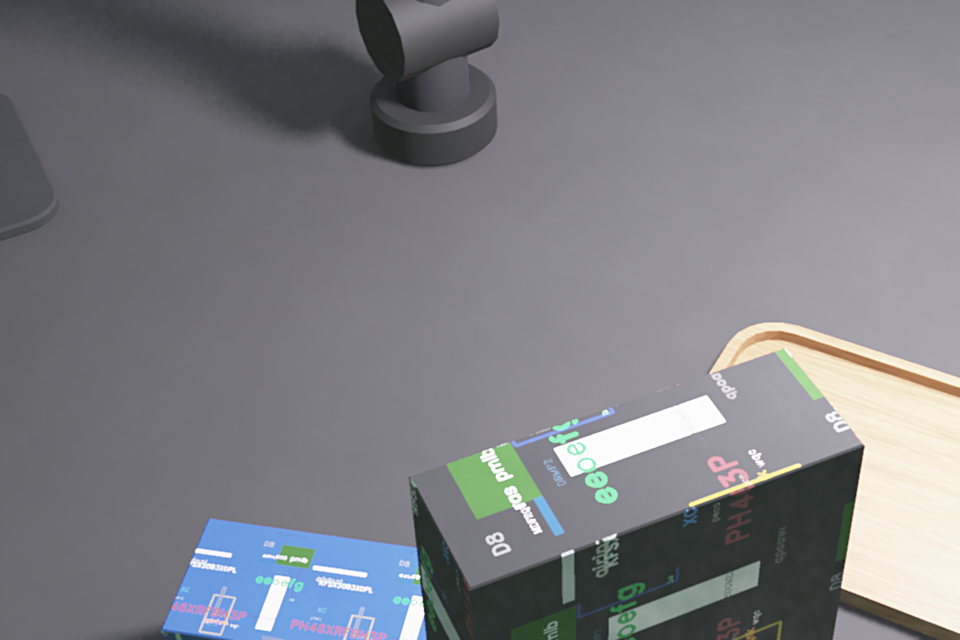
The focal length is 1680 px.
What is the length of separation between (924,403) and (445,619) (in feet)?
1.338

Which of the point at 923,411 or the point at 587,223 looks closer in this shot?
the point at 923,411

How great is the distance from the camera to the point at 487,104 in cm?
115.8

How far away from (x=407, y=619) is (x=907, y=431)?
33.6 centimetres

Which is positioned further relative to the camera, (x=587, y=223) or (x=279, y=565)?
(x=587, y=223)

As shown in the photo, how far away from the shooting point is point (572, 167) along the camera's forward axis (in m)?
1.157

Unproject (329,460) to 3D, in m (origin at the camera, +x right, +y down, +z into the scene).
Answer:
(-0.087, 0.081, 0.966)

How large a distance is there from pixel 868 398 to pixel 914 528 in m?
0.099

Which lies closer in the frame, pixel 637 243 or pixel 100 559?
pixel 100 559

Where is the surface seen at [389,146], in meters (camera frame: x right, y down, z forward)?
(-0.063, -0.120, 1.164)

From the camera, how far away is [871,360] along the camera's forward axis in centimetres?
99.3

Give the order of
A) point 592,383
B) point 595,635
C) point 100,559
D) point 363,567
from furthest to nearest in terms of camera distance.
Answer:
point 592,383 → point 100,559 → point 363,567 → point 595,635

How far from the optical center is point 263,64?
4.149 ft

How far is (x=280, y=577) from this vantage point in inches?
31.91

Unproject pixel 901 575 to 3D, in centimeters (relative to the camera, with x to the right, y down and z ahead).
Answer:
(22.2, 13.5, 88.5)

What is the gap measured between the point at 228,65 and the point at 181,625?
0.583 m

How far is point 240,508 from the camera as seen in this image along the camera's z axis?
94.3cm

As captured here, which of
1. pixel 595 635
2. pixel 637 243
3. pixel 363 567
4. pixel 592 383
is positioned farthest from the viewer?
pixel 637 243

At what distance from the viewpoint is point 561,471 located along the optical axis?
661mm

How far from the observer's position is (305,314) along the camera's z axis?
1058 mm

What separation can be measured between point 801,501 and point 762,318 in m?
0.376

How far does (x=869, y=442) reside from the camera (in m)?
0.955

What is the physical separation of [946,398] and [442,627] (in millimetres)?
413
